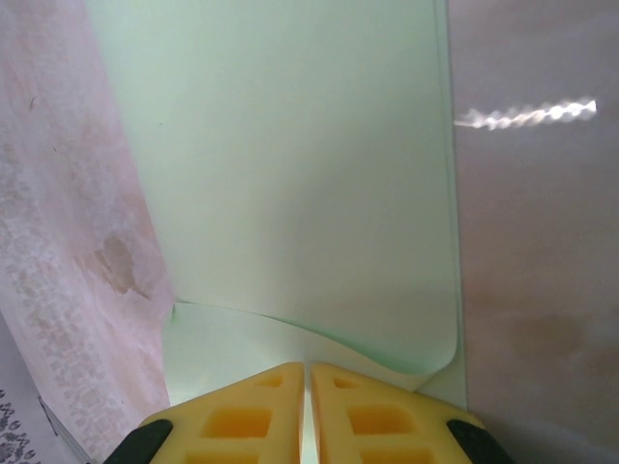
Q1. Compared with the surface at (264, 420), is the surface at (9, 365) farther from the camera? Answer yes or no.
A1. yes

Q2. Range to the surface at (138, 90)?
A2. About 101 millimeters.

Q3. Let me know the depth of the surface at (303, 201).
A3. 76 millimeters.

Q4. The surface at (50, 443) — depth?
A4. Estimated at 620 millimeters.

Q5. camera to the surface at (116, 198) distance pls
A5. It's about 134 millimeters away.

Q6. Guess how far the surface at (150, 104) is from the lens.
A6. About 99 millimeters.

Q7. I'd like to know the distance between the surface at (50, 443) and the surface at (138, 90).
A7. I'd say 749 millimeters.

